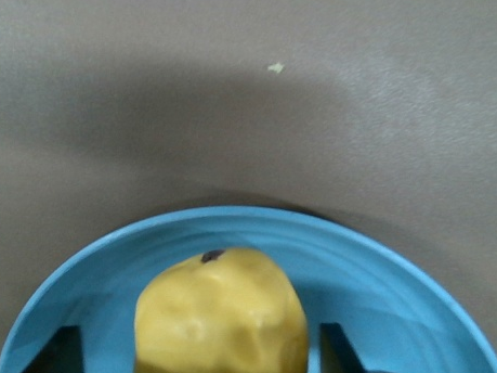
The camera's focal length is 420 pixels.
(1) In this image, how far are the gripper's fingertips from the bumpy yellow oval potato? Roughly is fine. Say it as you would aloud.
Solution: Five centimetres.
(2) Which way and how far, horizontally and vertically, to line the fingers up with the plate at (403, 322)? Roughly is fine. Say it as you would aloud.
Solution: Right: seven centimetres; up: one centimetre.
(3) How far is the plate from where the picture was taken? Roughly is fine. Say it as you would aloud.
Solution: Fifteen centimetres.
